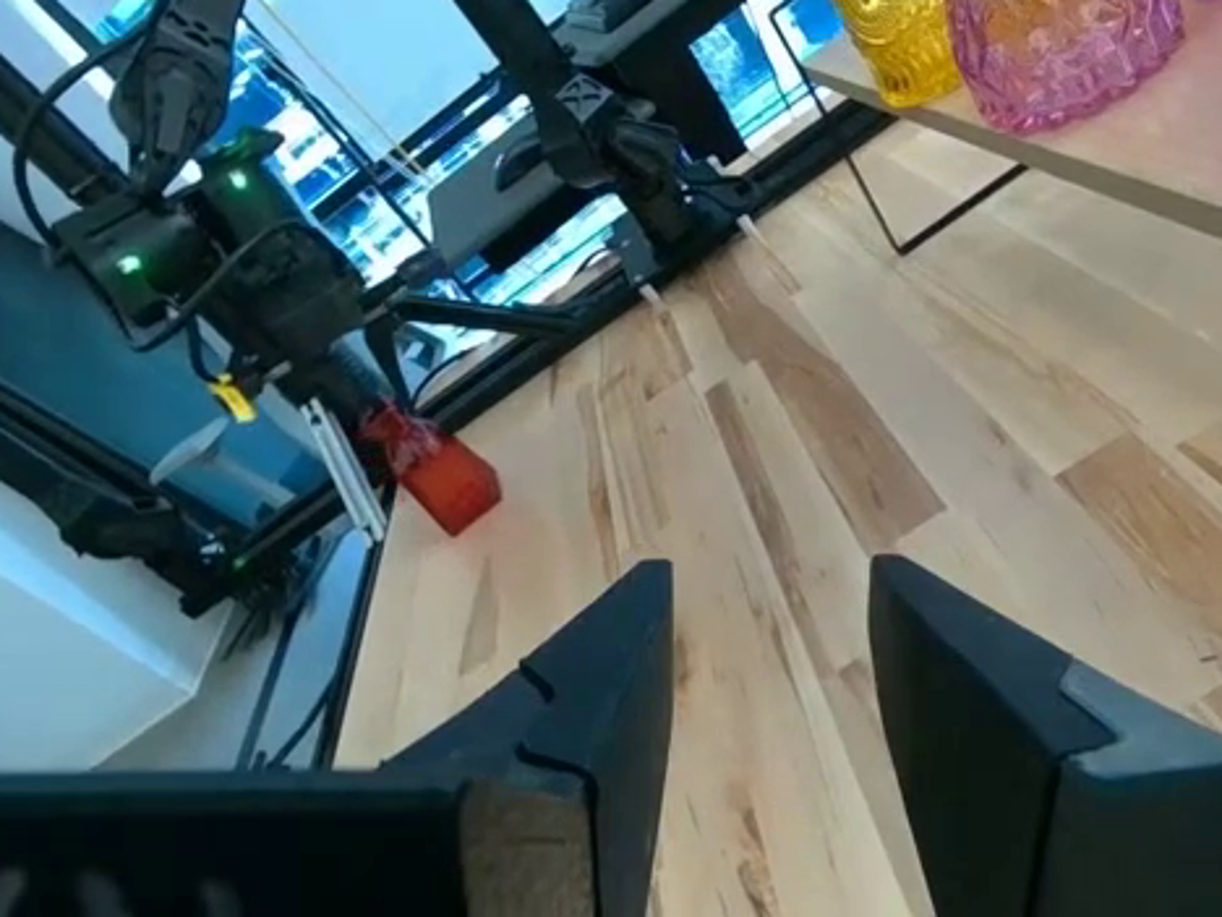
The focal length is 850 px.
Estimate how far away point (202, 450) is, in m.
1.835
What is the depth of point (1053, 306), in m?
0.452
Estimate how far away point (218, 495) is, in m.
2.083
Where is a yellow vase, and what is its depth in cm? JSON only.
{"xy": [894, 14], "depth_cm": 34.2}
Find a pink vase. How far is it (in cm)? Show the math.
Pixel: (1061, 37)
Endpoints: (956, 54), (1168, 54)
Size in pixels = 1168 - 956 = 212 px
Actual size ≈ 6.5 cm
Depth = focal length × actual size / size in pixels = 850 × 6.5 / 212 = 26.1 cm
